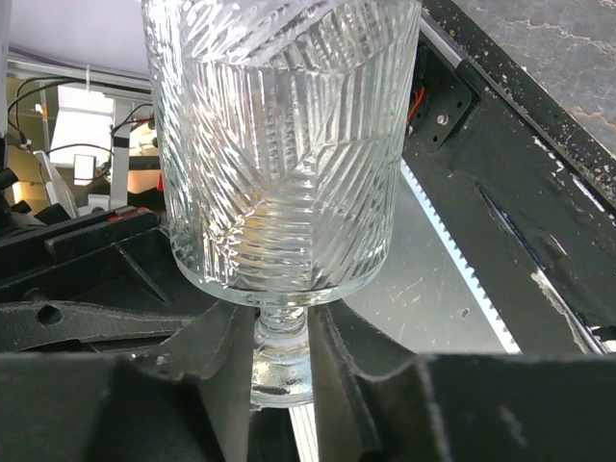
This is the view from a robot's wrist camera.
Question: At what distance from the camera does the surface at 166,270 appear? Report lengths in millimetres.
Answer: 190 mm

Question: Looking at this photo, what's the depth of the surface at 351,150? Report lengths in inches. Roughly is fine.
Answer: 4 in

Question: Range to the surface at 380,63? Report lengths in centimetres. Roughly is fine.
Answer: 8 cm

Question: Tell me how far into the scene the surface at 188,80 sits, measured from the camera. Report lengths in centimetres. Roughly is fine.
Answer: 8 cm

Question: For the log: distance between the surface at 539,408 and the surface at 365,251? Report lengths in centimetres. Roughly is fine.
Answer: 7 cm

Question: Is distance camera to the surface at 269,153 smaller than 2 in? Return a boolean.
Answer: false

